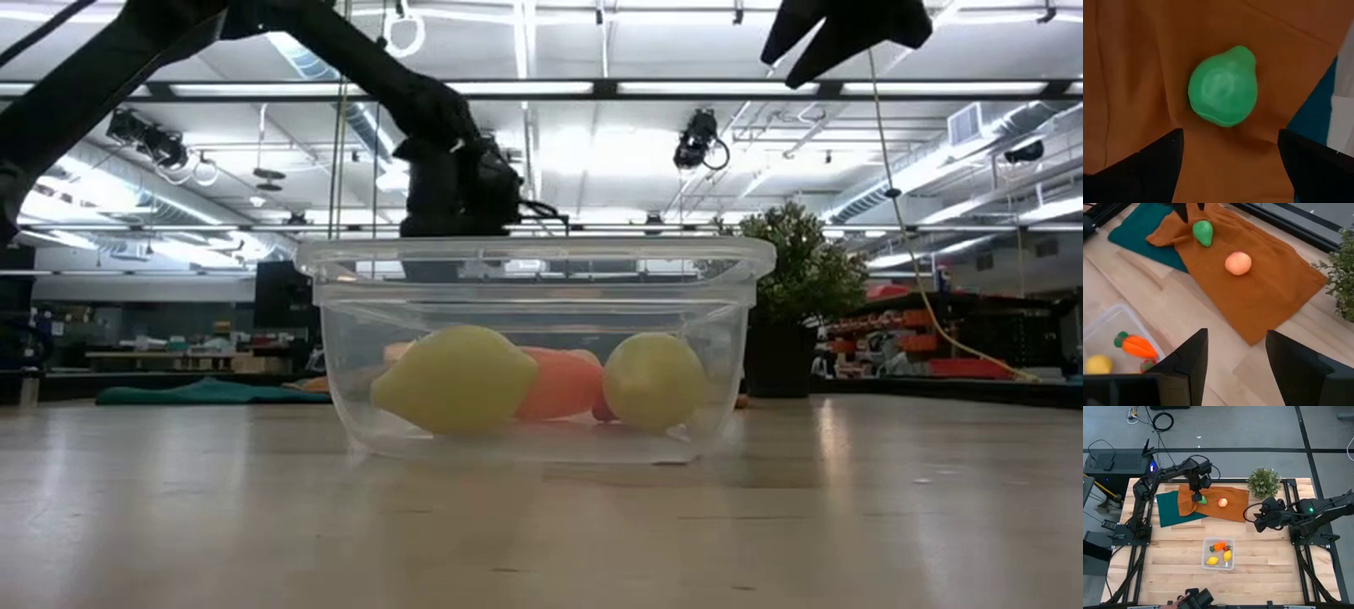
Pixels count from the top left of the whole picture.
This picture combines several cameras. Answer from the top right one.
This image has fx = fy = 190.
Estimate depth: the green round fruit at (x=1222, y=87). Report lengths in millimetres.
120 millimetres
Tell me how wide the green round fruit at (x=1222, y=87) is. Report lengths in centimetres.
4.9 centimetres
